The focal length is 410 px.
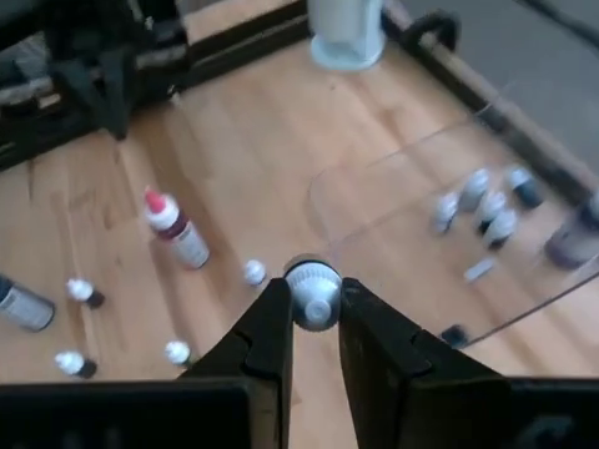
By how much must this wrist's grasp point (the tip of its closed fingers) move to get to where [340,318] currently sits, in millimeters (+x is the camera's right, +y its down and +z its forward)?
(6, 3, -15)

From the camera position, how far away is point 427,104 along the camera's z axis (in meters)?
0.510

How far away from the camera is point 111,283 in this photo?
1.402 feet

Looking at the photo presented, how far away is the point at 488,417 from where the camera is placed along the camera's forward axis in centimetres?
4.1

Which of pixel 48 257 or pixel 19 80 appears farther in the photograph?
pixel 48 257

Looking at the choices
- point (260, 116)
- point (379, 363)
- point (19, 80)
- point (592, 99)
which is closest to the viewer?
point (379, 363)

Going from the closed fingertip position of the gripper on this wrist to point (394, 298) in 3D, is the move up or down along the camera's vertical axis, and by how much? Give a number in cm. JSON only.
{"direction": "down", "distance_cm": 5.1}

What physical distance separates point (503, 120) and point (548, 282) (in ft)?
0.645

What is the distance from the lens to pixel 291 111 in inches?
20.89

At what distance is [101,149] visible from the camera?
0.538m

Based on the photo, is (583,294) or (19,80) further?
(583,294)

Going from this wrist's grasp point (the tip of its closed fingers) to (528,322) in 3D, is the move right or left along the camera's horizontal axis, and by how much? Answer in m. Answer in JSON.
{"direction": "right", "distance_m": 0.196}

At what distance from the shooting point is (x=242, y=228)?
44.6 centimetres

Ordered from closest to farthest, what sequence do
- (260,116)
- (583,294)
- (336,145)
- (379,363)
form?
(379,363)
(583,294)
(336,145)
(260,116)

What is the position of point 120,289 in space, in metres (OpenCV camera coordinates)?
(-0.193, 0.071, 0.422)

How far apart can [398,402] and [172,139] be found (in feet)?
1.718

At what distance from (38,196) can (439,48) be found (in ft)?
1.862

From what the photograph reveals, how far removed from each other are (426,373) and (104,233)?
1.557 feet

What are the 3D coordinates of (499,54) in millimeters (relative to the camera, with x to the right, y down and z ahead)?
(861, -736, 1788)

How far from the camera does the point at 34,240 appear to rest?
47.0 centimetres

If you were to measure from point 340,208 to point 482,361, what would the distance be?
19.8 cm

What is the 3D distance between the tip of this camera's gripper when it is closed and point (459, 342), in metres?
0.288

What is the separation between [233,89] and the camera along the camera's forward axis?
0.567 metres

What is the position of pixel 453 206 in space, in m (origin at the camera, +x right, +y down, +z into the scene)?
(0.141, -0.017, 0.381)

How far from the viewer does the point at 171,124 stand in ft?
1.795

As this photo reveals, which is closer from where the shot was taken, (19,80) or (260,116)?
(19,80)

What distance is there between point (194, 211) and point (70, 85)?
0.185 meters
